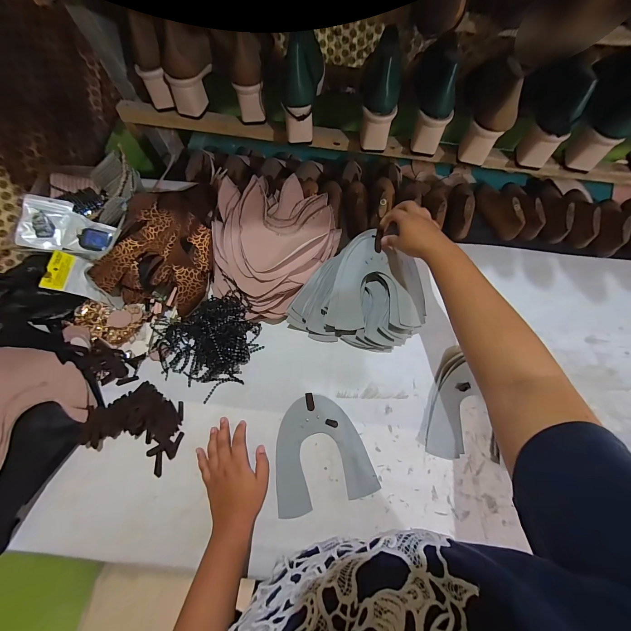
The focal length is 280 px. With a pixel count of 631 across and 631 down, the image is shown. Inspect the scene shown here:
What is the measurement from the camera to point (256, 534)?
1.351 ft

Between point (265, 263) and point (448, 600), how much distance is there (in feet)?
1.512

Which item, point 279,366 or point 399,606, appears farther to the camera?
point 279,366

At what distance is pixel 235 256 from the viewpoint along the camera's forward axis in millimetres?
522

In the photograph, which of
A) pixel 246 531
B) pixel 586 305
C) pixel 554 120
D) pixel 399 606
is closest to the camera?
pixel 399 606

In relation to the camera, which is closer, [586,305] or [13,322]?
[13,322]

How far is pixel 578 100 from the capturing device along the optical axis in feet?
1.343

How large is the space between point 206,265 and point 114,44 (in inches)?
17.17

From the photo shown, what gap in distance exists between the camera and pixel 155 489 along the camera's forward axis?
42.9 centimetres

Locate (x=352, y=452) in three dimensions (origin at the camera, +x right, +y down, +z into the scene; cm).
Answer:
(5.9, 21.7, 44.7)

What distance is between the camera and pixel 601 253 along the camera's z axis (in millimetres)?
552

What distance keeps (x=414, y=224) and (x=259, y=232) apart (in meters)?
0.274

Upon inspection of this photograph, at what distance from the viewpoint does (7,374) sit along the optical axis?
46.3 centimetres

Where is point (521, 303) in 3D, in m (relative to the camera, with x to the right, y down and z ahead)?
(0.385, -0.022, 0.527)

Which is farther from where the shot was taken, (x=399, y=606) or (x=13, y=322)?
(x=13, y=322)

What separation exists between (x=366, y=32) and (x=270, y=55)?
0.888ft

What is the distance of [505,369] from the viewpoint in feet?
0.993

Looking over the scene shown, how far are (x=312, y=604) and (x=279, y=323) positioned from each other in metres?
0.380

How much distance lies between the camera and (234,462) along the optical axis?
16.49 inches

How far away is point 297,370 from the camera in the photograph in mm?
497

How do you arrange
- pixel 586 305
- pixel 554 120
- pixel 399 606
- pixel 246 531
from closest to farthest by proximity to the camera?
pixel 399 606, pixel 246 531, pixel 554 120, pixel 586 305

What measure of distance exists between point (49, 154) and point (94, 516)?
73.6 centimetres

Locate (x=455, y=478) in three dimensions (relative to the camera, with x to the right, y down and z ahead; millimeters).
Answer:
(217, 253, 437)
